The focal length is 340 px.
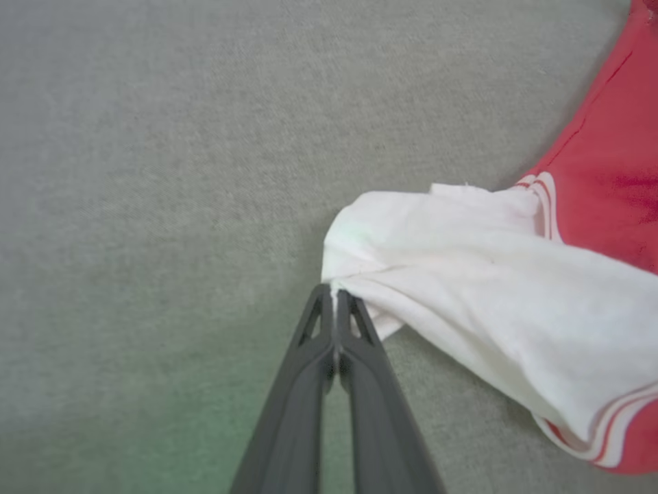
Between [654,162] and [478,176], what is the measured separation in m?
0.089

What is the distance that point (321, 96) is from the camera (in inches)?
6.66

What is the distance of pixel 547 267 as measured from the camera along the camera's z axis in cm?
11.9

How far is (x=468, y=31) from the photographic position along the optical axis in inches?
7.58

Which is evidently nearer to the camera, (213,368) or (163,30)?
(213,368)

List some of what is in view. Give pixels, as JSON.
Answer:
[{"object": "white sleeve", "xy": [506, 288]}]

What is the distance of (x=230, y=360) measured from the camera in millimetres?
124

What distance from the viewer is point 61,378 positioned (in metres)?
0.121

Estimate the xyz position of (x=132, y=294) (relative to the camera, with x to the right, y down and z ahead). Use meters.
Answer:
(-0.075, 0.018, 0.131)

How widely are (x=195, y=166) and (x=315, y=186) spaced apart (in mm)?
55

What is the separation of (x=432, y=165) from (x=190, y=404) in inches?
5.44

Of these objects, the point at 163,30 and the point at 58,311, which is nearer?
the point at 58,311

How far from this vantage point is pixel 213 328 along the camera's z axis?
128mm

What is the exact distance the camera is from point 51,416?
117mm

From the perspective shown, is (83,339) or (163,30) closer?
(83,339)

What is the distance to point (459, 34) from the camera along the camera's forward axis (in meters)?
0.191

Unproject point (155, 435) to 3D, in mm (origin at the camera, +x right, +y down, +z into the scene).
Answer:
(-59, 64, 116)

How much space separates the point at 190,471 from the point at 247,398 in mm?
28
